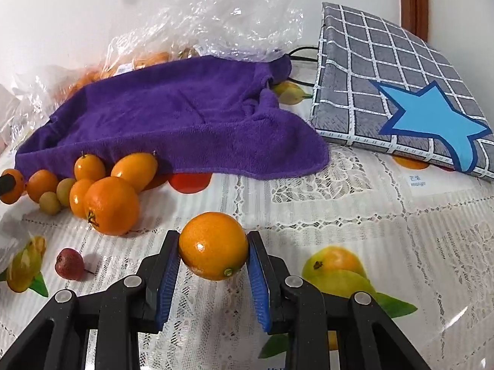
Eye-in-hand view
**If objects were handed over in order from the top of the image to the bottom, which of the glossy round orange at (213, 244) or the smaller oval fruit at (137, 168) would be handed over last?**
the glossy round orange

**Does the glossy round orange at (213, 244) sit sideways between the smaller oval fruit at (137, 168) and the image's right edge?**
yes

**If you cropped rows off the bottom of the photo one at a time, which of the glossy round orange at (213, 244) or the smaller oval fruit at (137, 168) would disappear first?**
the glossy round orange

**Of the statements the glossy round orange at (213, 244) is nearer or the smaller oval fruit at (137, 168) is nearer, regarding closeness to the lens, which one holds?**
the glossy round orange is nearer

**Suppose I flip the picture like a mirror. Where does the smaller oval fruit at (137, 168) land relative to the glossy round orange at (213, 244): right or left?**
right

